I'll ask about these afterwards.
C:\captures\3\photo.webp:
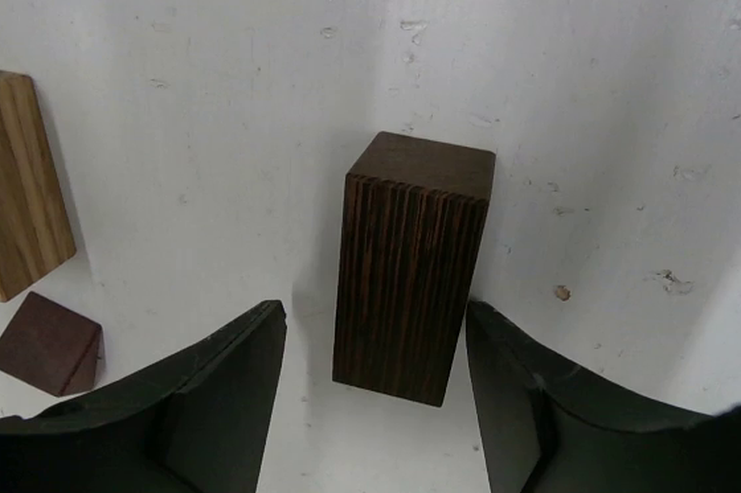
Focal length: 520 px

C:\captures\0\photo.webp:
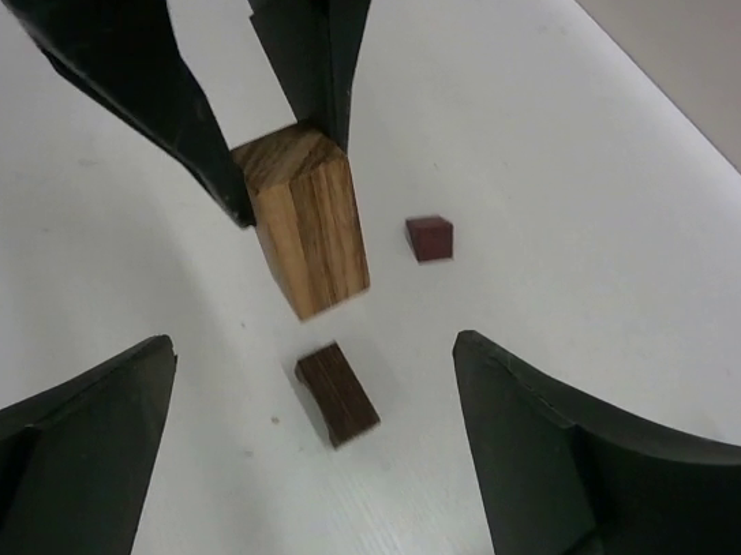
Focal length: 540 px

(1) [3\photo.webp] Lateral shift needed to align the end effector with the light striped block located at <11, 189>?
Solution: Left: 10.0cm.
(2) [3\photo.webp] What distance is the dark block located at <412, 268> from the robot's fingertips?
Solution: 4.1cm.
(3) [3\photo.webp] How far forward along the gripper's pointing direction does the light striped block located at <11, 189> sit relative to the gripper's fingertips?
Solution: 2.3cm.
